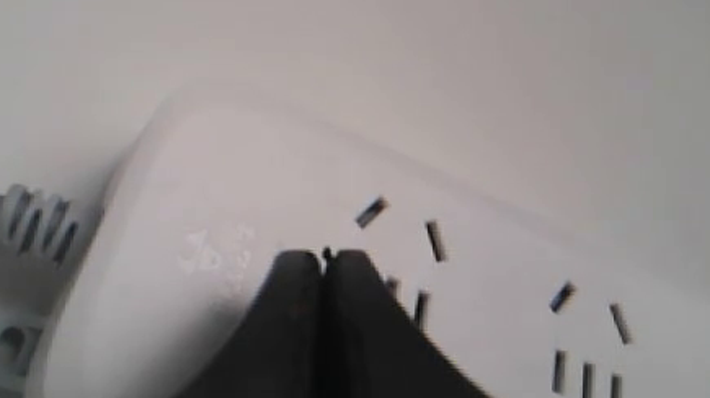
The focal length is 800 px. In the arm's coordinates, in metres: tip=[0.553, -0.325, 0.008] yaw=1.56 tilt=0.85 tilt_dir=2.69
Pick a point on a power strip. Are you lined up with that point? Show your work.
Power strip: pixel (660, 384)
Spot straight below the gripper: (225, 371)
Offset right in the image ≈ 0.082 m
Offset up in the image ≈ -0.001 m
Image right, in the arm's axes = (cos(yaw), sin(yaw)) = (cos(1.56), sin(1.56)) = (0.011, 1.000)
Image up, in the arm's axes = (-sin(yaw), cos(yaw)) = (-1.000, 0.011)
Move = offset right · image right + offset up · image up = 0.082 · (0.011, 1.000) + (-0.001) · (-1.000, 0.011) = (0.002, 0.082) m
Target = tip + move = (0.553, -0.325) + (0.002, 0.082) = (0.555, -0.243) m
Length of the move = √(0.002² + 0.082²) = 0.082 m
Lined up (within 0.02 m)? 0.082 ≥ 0.02, so no
